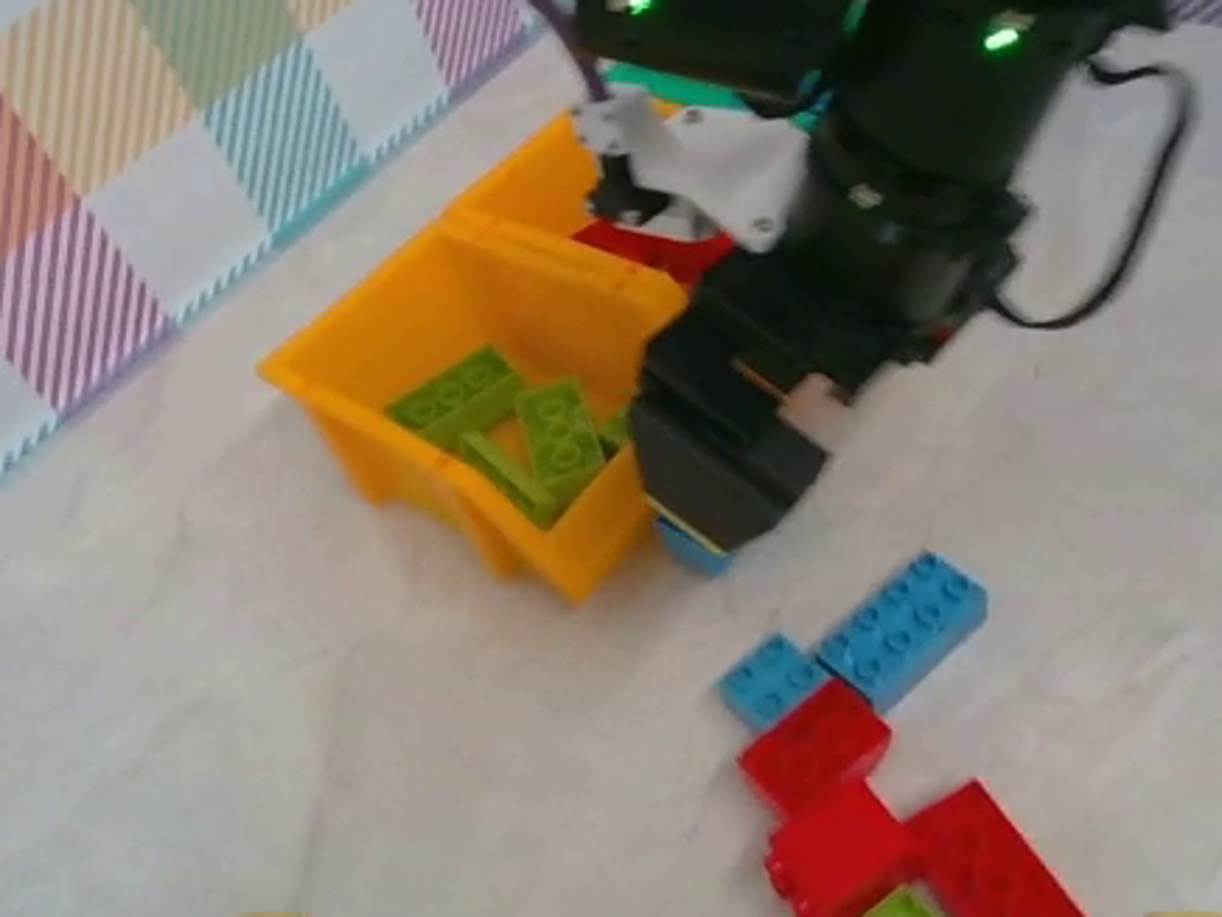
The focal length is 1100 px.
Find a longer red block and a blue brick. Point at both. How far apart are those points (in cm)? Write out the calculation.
Longer red block: at (990, 881), depth: about 35.1 cm
Blue brick: at (920, 615), depth: about 41.5 cm
Offset across the image: about 8.3 cm
Depth offset = 41.5 - 35.1 = 6.4 cm
Straight-line distance = sqrt(offset across the image^2 + depth offset^2) = sqrt(8.3^2 + 6.4^2) = 10.5 cm
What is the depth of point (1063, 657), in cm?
41.8
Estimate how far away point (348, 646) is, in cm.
48.4
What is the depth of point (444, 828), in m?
0.422
